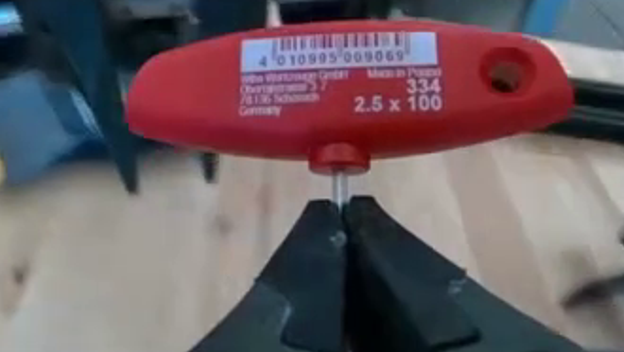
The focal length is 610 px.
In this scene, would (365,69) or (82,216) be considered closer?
(365,69)

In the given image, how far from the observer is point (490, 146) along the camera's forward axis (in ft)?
1.668

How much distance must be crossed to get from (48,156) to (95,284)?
0.095m

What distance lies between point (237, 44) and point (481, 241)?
1.128ft

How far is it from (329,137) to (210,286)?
260mm

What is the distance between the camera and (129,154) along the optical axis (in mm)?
216

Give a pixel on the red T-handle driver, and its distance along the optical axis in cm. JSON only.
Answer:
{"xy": [348, 91], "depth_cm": 10.2}

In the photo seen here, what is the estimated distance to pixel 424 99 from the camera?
10.2 centimetres

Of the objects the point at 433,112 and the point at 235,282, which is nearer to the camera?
the point at 433,112

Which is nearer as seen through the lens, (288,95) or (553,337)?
(553,337)

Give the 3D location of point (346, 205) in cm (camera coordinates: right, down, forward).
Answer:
(0.6, 0.5, 10.4)

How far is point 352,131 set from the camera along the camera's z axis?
0.102 metres

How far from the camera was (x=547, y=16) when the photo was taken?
2.100 metres

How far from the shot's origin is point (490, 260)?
40.8 cm

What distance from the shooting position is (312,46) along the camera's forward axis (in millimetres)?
103

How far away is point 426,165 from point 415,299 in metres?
0.406

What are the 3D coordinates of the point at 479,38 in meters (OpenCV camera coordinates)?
(0.028, -0.023, 0.104)

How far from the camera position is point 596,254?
0.432 meters
